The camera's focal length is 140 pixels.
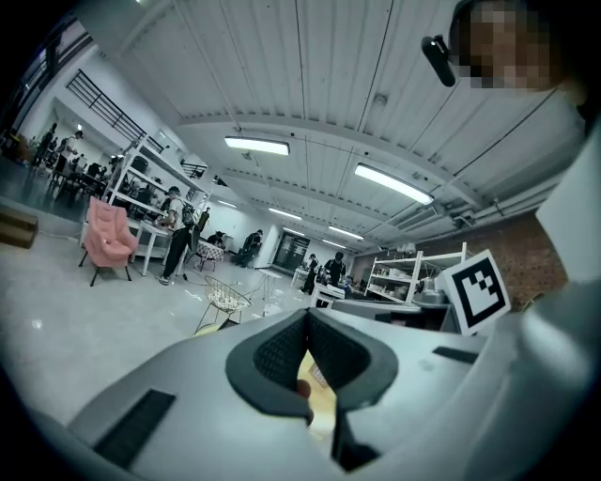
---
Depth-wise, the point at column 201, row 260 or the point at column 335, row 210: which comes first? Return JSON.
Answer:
{"answer": "point at column 201, row 260"}
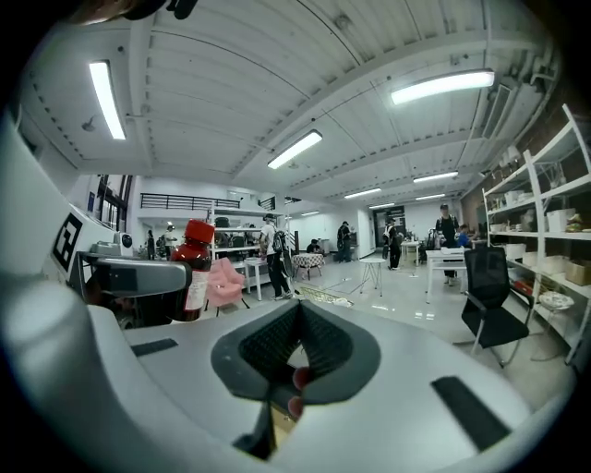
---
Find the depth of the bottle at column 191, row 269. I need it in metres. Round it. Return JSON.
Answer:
{"answer_m": 0.1}
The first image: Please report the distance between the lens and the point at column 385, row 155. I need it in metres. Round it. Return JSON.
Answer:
{"answer_m": 1.5}
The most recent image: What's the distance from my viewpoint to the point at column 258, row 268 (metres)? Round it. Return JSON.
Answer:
{"answer_m": 2.5}
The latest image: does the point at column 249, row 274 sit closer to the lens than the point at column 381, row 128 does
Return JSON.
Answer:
{"answer": false}
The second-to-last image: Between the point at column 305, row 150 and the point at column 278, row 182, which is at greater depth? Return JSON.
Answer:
{"answer": "point at column 278, row 182"}
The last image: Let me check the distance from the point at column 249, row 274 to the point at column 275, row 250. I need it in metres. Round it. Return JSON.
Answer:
{"answer_m": 1.2}
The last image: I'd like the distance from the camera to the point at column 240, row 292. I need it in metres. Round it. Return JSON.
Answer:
{"answer_m": 2.1}
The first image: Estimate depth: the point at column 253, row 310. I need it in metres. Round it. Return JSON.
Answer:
{"answer_m": 2.3}
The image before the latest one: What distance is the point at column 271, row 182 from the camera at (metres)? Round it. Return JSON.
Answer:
{"answer_m": 3.6}
